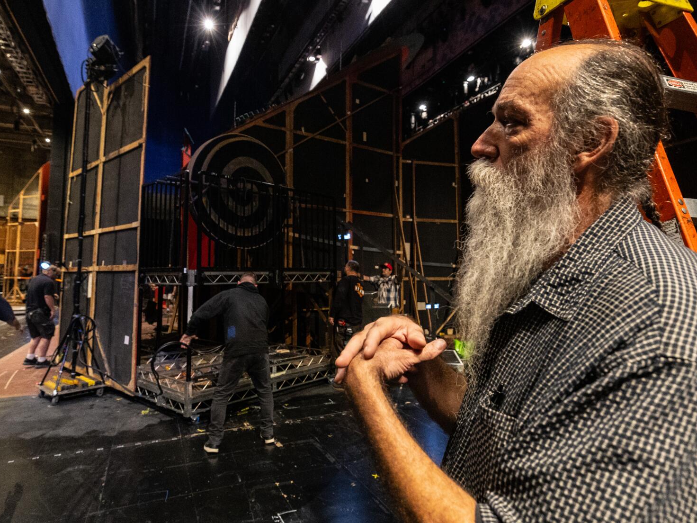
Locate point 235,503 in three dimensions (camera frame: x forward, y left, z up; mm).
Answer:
(3405, 958, -2080)

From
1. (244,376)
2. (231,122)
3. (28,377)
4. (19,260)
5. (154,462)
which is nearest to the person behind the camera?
(154,462)

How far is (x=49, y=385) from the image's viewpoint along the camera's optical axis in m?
6.40

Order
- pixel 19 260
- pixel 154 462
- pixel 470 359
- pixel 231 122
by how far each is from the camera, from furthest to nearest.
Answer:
pixel 19 260, pixel 231 122, pixel 154 462, pixel 470 359

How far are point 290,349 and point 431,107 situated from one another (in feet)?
21.0

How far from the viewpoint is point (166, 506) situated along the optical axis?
3377mm

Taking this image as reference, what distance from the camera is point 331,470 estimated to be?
13.0ft

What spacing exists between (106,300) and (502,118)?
25.7 feet

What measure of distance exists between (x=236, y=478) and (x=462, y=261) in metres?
3.63

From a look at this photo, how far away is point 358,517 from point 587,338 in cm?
321

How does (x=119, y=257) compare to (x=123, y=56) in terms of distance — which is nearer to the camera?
(x=119, y=257)

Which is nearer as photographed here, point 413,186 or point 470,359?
point 470,359

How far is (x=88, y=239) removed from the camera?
305 inches

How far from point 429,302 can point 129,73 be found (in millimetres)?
8456

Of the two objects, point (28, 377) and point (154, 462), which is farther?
point (28, 377)

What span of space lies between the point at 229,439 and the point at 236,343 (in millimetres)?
1154

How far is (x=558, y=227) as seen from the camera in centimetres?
88

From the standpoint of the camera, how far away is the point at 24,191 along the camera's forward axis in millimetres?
19269

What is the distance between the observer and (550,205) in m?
0.90

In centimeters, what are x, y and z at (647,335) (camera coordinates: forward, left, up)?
(53, -43, -11)

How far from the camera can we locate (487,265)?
1019 millimetres

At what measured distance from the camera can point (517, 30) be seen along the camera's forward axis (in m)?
5.49

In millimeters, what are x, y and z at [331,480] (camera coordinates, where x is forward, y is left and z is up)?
(3763, 153, -2105)
